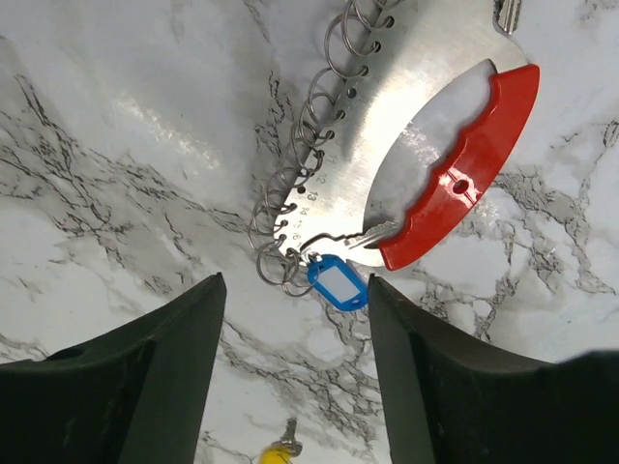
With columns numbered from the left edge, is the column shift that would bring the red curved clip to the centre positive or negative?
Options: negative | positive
negative
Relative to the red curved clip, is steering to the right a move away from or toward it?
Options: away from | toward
toward
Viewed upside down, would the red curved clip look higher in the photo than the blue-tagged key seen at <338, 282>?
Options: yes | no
no
